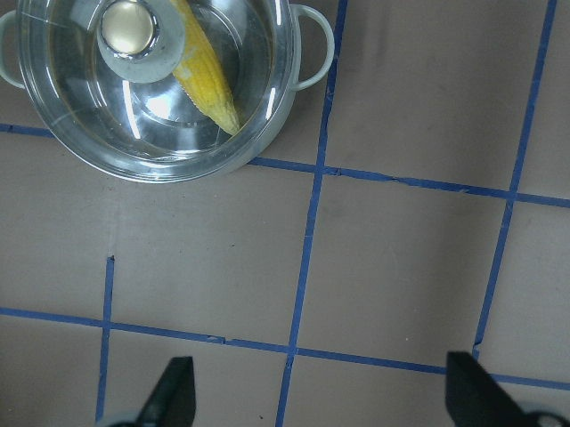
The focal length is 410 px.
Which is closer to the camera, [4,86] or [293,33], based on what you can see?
[293,33]

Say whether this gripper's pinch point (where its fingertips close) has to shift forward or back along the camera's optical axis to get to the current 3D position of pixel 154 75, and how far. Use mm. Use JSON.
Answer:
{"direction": "forward", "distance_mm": 168}

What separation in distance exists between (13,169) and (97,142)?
0.684 feet

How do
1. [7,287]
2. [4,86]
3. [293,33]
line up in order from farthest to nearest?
[7,287]
[4,86]
[293,33]

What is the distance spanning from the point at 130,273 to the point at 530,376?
1.761ft

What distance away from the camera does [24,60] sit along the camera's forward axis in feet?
1.178

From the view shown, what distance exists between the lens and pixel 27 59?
14.17 inches

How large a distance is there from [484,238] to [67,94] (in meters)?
0.488

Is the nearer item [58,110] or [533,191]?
[58,110]

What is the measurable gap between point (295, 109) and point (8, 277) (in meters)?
0.427

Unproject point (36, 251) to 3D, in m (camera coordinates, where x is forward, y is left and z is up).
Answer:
(0.527, 0.319, -0.048)

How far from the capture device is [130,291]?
533 mm

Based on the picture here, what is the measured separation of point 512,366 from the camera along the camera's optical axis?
1.765 ft

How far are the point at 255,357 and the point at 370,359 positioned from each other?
151 millimetres

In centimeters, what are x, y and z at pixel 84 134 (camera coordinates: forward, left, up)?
(37.9, 18.6, 7.2)

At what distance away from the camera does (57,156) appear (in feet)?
1.665

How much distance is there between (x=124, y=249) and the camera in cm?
52.5

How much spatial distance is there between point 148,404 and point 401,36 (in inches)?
18.67

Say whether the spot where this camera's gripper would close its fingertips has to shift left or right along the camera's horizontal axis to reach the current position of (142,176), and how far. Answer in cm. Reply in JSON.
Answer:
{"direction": "left", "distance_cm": 14.3}

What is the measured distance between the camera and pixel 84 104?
0.397 m

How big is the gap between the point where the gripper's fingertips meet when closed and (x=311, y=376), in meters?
0.418

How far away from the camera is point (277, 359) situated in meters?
0.544

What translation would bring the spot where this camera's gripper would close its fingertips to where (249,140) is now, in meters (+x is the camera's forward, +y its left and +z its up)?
(0.211, 0.045, 0.123)

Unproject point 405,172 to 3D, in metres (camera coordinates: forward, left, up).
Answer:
(0.500, -0.143, 0.050)

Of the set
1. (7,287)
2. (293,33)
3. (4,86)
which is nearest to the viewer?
(293,33)

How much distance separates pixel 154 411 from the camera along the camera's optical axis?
111 mm

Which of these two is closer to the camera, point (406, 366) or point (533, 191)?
point (533, 191)
